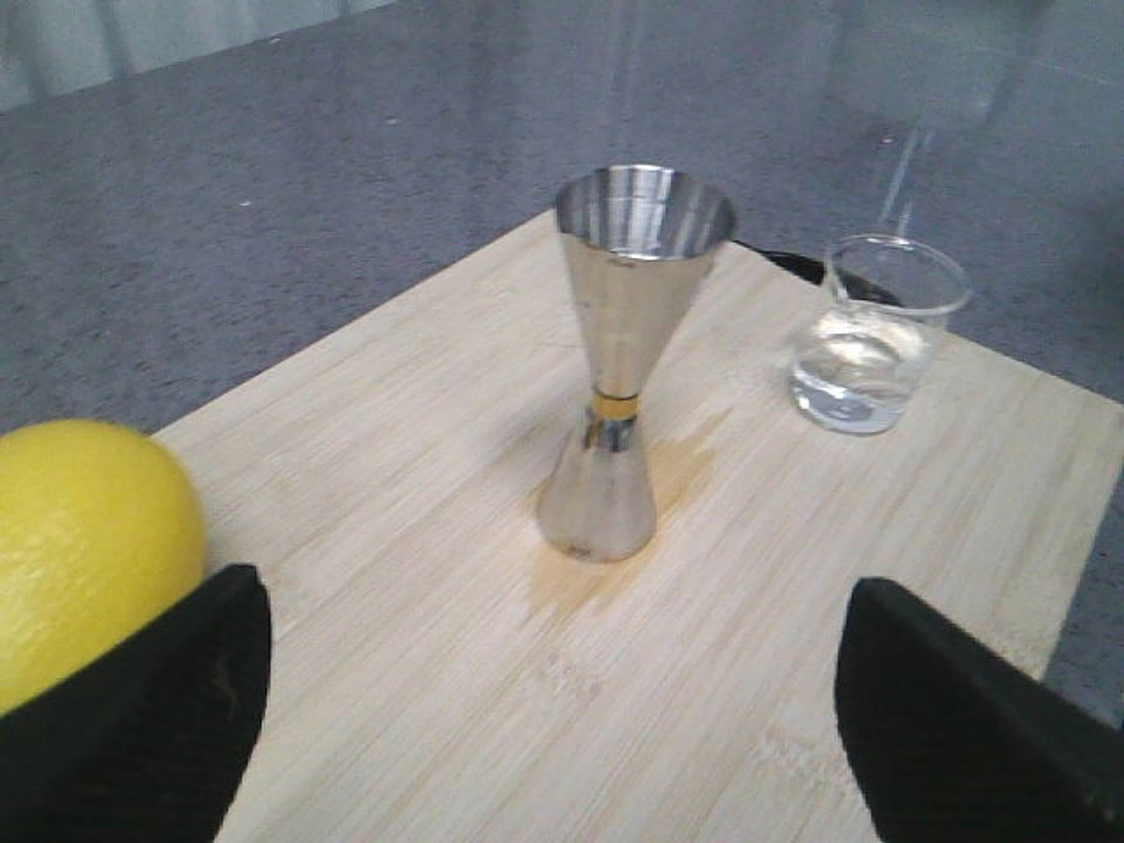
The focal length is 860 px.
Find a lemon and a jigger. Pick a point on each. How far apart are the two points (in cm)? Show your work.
Lemon: at (79, 547), depth: about 19.6 cm
Jigger: at (619, 360), depth: about 23.5 cm
Gap in the image plane: about 13.1 cm
Depth gap = 23.5 - 19.6 = 3.9 cm
Straight-line distance = sqrt(gap in the image plane^2 + depth gap^2) = sqrt(13.1^2 + 3.9^2) = 13.7 cm
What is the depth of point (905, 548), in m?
0.290
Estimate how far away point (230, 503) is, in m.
0.283
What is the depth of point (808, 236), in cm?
48.2
